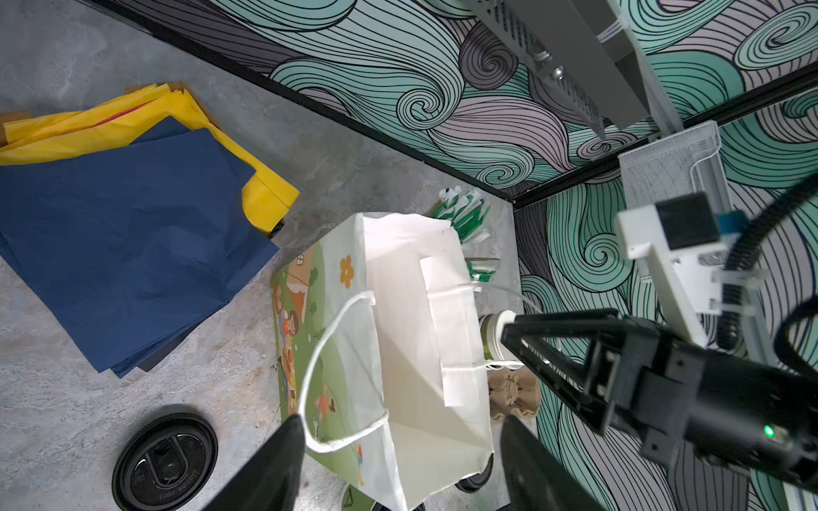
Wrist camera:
Query: The black lid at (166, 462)'s position minus the fingertip position, in camera axes x forward, y left, z up, units of cm: what is it?
Result: (21.0, 25.1, -14.7)
